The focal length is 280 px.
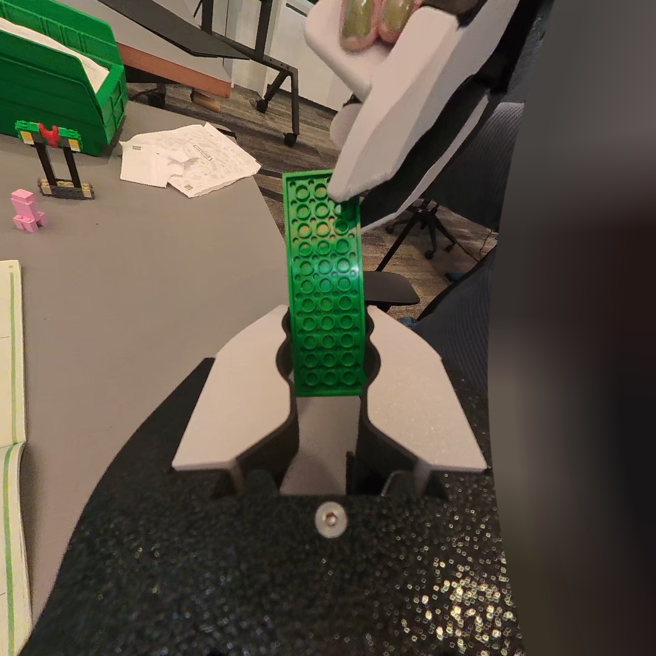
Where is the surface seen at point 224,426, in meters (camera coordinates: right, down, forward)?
(-0.026, 0.025, 0.071)

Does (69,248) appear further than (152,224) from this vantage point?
No

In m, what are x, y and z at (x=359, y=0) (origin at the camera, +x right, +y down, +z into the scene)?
(0.010, -0.103, 0.087)

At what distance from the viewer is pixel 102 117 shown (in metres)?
0.400

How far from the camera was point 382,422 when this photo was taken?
0.072m

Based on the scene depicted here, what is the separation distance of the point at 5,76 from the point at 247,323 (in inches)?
17.04

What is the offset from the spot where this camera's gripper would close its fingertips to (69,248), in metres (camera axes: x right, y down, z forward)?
(-0.306, -0.085, 0.182)

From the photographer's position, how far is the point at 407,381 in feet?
0.278

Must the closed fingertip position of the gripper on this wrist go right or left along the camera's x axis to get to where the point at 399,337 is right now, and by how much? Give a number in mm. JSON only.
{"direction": "right", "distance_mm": 27}

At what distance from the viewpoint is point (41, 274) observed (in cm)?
29.5

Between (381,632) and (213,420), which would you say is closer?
(381,632)

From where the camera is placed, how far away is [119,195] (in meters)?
0.411

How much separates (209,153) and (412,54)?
1.928 feet

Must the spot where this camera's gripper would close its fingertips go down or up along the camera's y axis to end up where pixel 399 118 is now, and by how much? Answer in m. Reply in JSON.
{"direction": "up", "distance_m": 0.058}

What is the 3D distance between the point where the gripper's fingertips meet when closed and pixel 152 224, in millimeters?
390

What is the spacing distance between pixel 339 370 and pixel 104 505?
8.6 cm

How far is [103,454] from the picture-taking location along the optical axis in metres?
0.225

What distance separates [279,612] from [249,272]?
0.415 meters

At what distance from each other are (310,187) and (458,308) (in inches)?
9.72

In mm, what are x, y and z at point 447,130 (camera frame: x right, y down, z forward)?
(53, -87, 121)

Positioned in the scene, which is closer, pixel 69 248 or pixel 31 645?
pixel 31 645

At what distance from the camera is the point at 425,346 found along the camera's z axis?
0.100 meters

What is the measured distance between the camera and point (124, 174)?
1.426ft

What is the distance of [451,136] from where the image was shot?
0.402 ft

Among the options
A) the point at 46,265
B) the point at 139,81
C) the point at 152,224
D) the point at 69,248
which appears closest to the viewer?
the point at 46,265

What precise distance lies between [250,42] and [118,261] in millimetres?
3841

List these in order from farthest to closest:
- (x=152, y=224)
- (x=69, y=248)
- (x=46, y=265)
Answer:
1. (x=152, y=224)
2. (x=69, y=248)
3. (x=46, y=265)
